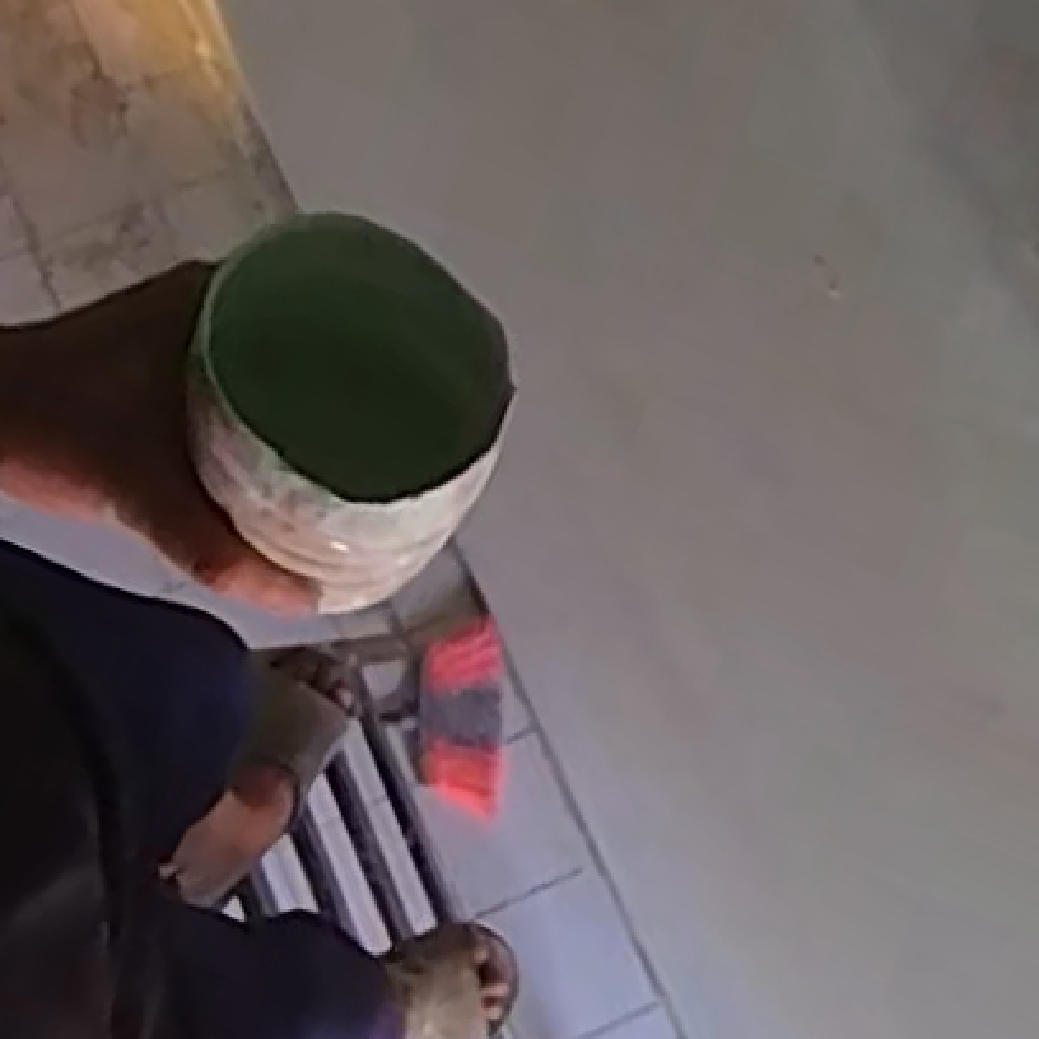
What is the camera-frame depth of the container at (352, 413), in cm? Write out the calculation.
Edge pixels: (350, 215), (350, 614)
Physical size across the line of sight ≈ 11.7 cm
Apparent size = 614 − 215 = 399 px
Focal length ≈ 1640 px
Distance = focal length × physical size / apparent size = 1640 × 11.7 / 399 = 48.1 cm
